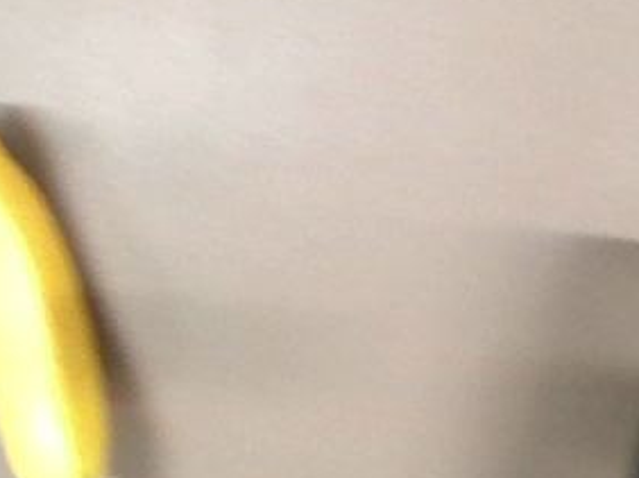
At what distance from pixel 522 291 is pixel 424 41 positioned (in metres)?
0.11

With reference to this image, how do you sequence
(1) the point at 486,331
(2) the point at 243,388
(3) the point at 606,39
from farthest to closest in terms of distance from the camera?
(2) the point at 243,388 → (1) the point at 486,331 → (3) the point at 606,39

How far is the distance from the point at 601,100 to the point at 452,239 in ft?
0.27

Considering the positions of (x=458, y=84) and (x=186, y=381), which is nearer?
(x=458, y=84)

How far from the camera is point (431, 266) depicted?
36.8cm

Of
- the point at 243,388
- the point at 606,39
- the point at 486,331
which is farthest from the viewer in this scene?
the point at 243,388

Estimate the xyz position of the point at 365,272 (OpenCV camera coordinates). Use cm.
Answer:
(2.1, 1.4, 37.5)

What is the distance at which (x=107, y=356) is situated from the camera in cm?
40.9

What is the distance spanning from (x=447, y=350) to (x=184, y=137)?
145 mm

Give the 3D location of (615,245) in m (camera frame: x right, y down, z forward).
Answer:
(0.121, 0.003, 0.349)

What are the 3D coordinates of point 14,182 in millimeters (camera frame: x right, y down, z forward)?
(-126, -24, 386)

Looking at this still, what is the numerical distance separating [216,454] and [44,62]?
0.19 metres

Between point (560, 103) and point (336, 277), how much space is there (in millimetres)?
119

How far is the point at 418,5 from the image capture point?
35.8 cm

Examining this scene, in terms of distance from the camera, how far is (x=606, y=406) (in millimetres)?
356

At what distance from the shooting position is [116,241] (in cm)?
40.2

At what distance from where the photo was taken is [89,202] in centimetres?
40.3

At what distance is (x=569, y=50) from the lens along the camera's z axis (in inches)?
13.59

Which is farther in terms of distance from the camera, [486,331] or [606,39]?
[486,331]

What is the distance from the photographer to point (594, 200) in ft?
1.14

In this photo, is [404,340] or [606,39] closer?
[606,39]

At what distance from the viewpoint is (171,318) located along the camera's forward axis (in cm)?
39.9

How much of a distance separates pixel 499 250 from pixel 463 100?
0.06 metres
